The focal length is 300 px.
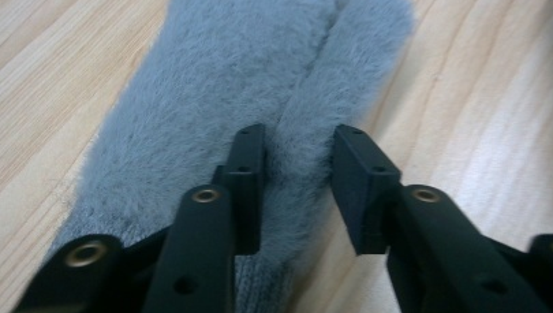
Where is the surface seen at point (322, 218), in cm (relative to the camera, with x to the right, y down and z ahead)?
(1.6, 2.2, 10.4)

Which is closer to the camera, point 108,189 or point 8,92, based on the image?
point 108,189

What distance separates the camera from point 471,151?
0.116 metres

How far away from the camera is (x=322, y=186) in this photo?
10.3cm

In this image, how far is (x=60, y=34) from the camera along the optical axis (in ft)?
0.512

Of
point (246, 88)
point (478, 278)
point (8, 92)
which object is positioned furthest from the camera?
point (8, 92)

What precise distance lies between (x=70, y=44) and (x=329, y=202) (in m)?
0.155

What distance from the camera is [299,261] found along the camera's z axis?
4.29 inches

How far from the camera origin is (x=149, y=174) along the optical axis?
11.3 cm

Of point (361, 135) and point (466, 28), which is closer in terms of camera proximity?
point (361, 135)

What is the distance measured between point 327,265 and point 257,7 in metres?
0.109

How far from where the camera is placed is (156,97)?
0.122 meters

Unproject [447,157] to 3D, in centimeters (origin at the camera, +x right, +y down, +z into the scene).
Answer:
(6.8, 0.1, 11.6)

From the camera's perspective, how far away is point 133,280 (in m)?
0.064

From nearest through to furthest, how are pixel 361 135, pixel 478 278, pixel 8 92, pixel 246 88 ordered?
1. pixel 478 278
2. pixel 361 135
3. pixel 246 88
4. pixel 8 92

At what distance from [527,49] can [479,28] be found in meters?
0.021

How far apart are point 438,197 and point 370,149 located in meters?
0.022

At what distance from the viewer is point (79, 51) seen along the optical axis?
152 millimetres

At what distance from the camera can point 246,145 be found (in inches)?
3.64

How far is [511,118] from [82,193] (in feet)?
0.578

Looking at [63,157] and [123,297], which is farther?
[63,157]

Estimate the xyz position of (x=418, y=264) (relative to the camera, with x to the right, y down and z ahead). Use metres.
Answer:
(0.029, 0.022, 0.060)
